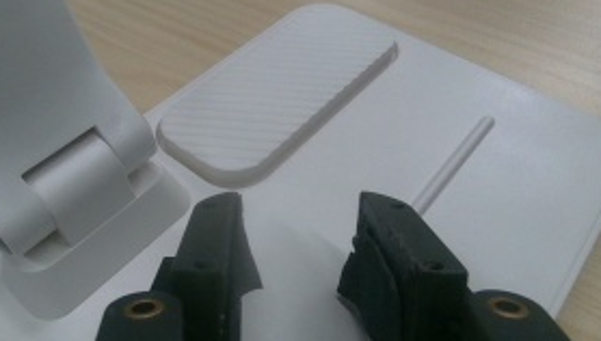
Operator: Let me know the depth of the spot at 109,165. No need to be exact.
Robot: That's 10 centimetres.
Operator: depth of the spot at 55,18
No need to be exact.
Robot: The camera is 9 centimetres from the spot at 55,18.
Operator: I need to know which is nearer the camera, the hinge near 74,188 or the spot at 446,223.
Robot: Going with the hinge near 74,188.
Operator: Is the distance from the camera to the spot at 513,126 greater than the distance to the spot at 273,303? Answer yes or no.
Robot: Yes
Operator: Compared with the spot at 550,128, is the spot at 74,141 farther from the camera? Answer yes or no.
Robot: No
